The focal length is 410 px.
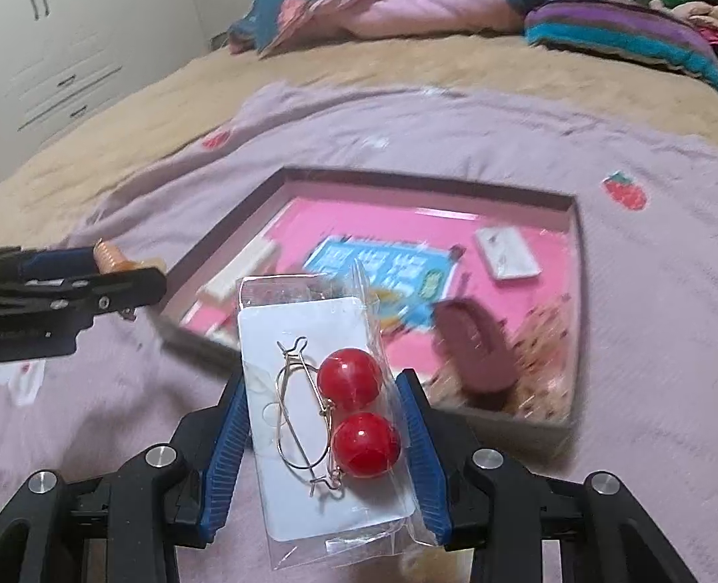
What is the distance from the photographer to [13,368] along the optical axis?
306 millimetres

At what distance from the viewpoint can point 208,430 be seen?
0.09 metres

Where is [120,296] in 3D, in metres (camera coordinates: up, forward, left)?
(-0.003, 0.161, 0.106)

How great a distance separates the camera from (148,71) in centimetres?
209.9

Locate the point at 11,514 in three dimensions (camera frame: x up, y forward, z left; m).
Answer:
(-0.044, 0.048, 0.064)

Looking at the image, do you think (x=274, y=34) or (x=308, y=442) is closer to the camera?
(x=308, y=442)

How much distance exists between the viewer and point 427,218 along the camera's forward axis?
1.254 feet

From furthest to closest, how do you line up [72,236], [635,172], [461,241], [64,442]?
1. [72,236]
2. [635,172]
3. [461,241]
4. [64,442]

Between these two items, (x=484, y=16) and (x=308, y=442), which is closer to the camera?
(x=308, y=442)

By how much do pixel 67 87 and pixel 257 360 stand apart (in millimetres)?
2475

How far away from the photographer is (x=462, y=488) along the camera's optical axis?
75mm

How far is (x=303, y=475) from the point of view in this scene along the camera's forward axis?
105mm

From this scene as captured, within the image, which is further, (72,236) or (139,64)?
(139,64)

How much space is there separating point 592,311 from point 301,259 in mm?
248

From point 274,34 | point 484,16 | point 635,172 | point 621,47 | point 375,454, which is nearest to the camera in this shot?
point 375,454

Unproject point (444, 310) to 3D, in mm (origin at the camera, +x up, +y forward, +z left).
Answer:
(-12, 262, -55)

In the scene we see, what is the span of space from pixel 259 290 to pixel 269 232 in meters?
0.27

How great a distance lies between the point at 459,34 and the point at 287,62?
0.56 metres

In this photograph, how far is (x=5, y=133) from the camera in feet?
4.57

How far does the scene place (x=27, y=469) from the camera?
8.76 inches

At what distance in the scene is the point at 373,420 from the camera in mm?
104

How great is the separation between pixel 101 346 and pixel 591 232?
0.46 m

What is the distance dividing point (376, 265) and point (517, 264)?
115 millimetres
